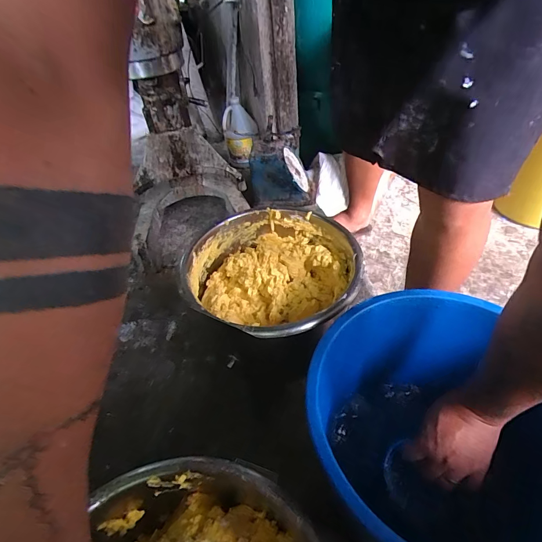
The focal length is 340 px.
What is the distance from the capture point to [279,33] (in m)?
1.109

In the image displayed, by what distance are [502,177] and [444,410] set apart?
32.2 cm

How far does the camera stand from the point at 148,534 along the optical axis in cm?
46.0

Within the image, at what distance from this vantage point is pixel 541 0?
0.347 meters

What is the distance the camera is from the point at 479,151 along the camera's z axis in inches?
16.36

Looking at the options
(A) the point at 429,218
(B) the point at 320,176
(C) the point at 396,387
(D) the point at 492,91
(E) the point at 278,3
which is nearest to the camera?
(D) the point at 492,91

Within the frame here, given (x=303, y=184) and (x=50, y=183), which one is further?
(x=303, y=184)

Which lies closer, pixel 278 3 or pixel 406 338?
pixel 406 338

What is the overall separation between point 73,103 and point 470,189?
0.458 meters

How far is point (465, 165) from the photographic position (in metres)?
0.427

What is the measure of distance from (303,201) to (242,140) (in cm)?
42.3

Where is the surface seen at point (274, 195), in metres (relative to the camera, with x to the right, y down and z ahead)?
(0.012, -0.289, 1.281)

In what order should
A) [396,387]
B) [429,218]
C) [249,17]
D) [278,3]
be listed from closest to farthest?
[429,218] → [396,387] → [278,3] → [249,17]

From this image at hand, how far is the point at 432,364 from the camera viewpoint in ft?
1.962

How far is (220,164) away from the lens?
3.633ft

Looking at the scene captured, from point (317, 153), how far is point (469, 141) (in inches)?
44.15

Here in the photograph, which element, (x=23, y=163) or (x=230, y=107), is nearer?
(x=23, y=163)

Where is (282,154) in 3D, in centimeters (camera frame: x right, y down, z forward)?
(4.3, -41.8, 120.3)

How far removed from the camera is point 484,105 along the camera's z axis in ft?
1.296

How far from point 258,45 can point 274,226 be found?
2.571ft

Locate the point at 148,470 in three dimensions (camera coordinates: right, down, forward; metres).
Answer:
(-0.147, 0.241, 0.404)

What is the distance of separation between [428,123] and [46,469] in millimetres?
509

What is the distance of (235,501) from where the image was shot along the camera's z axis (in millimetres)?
451
